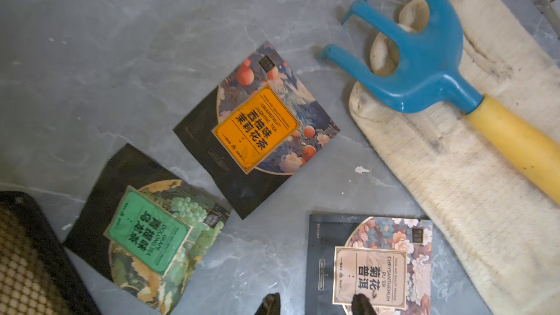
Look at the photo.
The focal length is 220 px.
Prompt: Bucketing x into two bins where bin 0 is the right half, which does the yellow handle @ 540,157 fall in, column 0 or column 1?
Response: column 0

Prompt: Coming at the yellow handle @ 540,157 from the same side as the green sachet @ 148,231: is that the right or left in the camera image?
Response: left

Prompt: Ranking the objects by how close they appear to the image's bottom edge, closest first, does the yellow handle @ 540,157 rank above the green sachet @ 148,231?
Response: no

